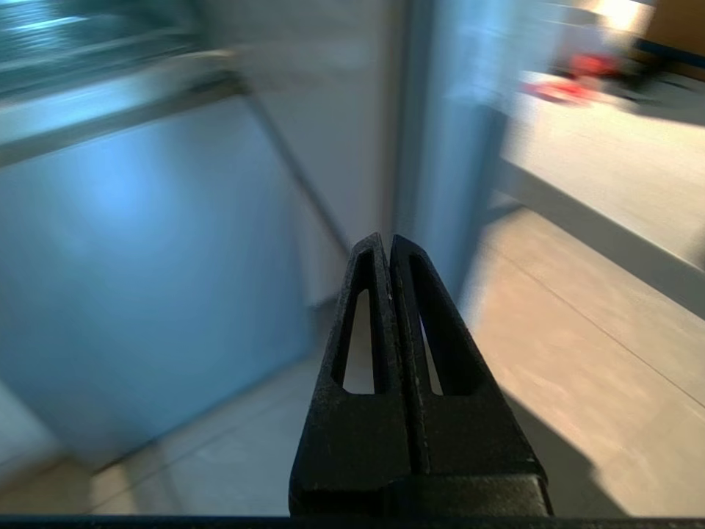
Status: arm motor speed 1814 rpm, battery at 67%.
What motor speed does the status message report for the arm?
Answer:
1814 rpm
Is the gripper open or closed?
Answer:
The gripper is closed.
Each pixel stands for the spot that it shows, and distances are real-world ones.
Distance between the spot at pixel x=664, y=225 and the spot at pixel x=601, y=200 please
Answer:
6.1 centimeters
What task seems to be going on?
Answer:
Unclear; possibly moving near a panel or doorway
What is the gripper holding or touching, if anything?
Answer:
Nothing visible
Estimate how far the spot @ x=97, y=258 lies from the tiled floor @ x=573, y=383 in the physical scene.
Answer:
122.3 centimeters
